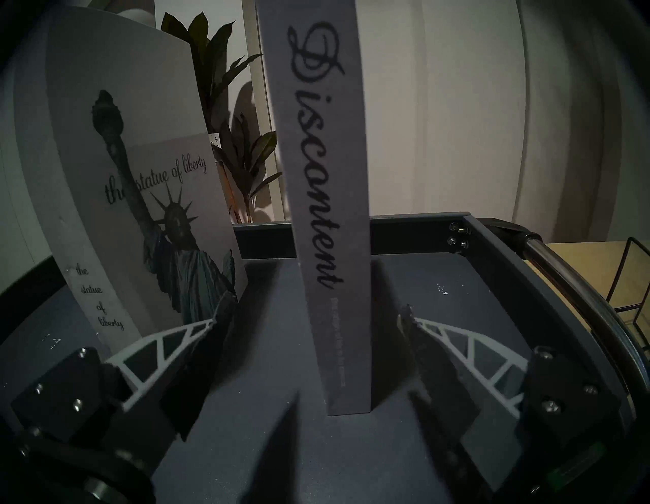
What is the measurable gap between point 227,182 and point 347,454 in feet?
3.950

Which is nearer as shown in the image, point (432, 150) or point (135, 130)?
point (135, 130)

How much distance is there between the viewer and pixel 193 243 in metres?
0.202

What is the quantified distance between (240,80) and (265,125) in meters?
0.246

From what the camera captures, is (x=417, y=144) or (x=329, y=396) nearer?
(x=329, y=396)

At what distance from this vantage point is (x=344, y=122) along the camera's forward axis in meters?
0.078

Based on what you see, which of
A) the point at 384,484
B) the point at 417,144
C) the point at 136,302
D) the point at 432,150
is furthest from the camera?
the point at 417,144

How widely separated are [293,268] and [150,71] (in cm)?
25.2

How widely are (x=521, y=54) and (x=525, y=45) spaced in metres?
0.283

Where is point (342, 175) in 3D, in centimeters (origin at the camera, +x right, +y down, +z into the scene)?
(0.8, -2.6, 8.6)

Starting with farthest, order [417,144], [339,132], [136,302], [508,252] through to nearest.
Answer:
1. [417,144]
2. [508,252]
3. [136,302]
4. [339,132]

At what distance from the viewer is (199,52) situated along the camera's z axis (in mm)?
822

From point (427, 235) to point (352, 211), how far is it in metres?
0.259

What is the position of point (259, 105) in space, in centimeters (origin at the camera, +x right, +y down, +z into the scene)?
(-29.6, -71.7, 116.8)

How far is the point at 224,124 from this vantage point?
1141mm

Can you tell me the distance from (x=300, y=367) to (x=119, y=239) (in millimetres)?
155

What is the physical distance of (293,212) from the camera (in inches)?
3.64

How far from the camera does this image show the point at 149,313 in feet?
0.471

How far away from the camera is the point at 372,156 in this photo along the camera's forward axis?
1.336 meters

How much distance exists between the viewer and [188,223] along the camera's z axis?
197mm

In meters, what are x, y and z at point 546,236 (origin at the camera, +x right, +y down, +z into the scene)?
(1.479, -0.086, 1.390)

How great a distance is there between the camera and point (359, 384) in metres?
0.139

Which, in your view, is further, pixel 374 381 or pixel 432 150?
pixel 432 150
